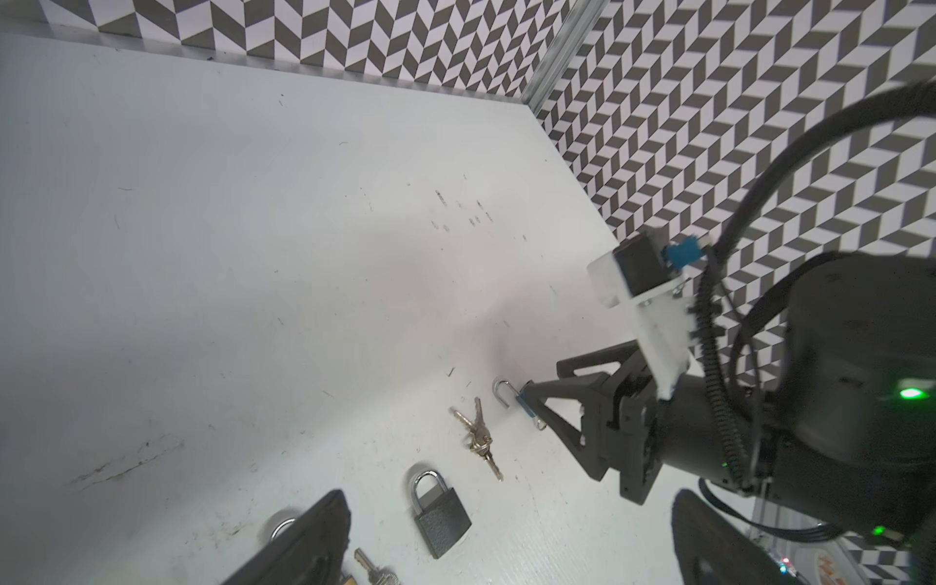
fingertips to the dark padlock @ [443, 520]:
16.2 cm.
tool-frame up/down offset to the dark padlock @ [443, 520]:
13.1 cm down.
